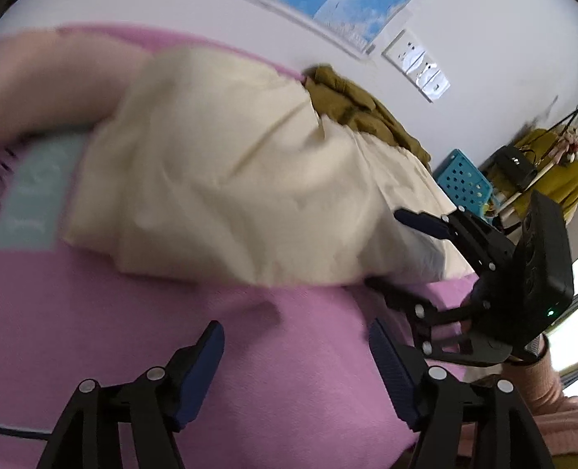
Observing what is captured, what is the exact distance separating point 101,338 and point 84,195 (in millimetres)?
78

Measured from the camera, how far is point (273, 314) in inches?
5.41

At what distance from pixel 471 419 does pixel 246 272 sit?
119mm

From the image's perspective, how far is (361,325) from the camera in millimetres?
169

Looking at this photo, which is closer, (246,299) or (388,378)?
(388,378)

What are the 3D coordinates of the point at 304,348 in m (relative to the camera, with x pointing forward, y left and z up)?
(0.135, -0.009, -0.064)

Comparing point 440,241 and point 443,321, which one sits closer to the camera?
point 443,321

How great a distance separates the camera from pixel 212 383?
0.321 ft

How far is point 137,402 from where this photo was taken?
5.2 centimetres

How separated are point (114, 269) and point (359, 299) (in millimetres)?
163

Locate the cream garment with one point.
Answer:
(227, 168)

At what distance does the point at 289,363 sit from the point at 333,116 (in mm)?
407

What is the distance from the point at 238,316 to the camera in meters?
0.125

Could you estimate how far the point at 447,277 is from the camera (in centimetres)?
23.9

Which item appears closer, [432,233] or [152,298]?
[152,298]

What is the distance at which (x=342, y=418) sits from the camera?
0.117m

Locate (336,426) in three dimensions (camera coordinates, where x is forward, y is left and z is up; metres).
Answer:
(0.112, -0.027, -0.107)

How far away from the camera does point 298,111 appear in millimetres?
226
